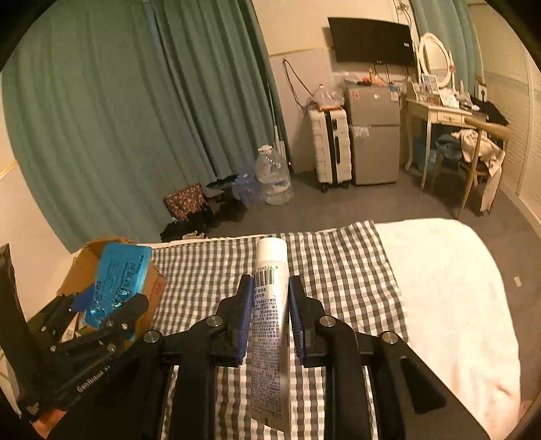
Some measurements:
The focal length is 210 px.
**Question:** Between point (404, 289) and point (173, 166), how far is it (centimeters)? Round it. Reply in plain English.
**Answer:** distance from point (173, 166) to point (404, 289) is roughly 184 cm

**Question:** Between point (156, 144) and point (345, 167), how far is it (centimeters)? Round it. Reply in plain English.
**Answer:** distance from point (345, 167) to point (156, 144) is roughly 150 cm

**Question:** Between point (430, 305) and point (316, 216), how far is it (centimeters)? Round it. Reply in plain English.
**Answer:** distance from point (316, 216) to point (430, 305) is roughly 118 cm

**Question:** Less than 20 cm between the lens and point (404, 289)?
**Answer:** No.

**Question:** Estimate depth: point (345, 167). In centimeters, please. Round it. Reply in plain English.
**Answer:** The camera is separated from point (345, 167) by 147 cm.

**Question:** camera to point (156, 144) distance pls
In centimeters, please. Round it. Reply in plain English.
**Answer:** The distance between the lens and point (156, 144) is 140 cm.

